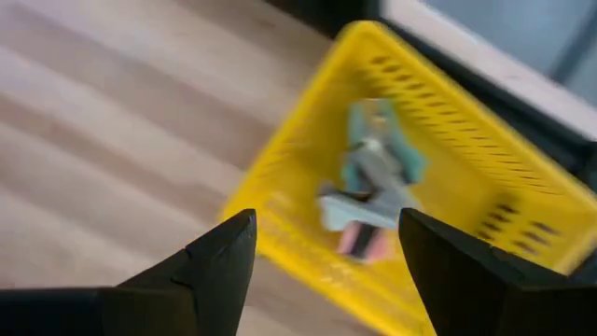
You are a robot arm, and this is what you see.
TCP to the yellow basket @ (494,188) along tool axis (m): 0.08
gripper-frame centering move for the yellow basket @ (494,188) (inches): right by 4 / down by 1
